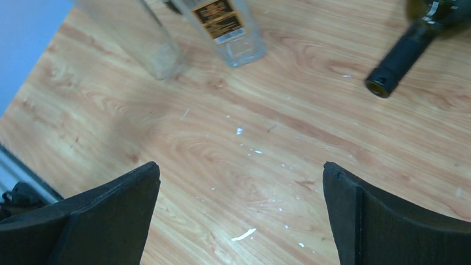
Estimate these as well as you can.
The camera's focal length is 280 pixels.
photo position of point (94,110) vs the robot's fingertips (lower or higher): higher
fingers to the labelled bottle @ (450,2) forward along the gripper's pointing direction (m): 0.17
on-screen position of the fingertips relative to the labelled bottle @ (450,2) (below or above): below
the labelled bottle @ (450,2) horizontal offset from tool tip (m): 0.18 right
